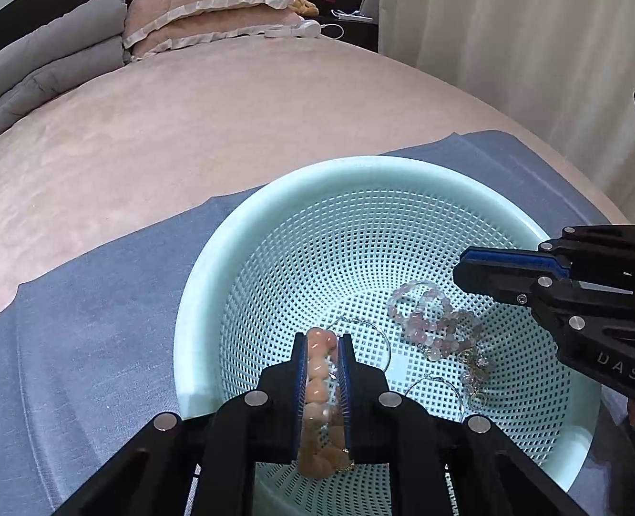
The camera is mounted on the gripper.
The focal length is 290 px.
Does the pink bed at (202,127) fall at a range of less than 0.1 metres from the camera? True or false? False
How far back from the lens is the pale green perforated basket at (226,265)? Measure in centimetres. Around 11.4 centimetres
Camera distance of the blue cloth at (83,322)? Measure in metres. Around 0.154 metres
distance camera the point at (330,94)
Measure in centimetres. Around 42.2 centimetres
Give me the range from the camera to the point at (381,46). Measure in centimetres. Around 116.1 centimetres
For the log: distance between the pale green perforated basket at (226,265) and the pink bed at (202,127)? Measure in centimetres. Around 29.9 centimetres
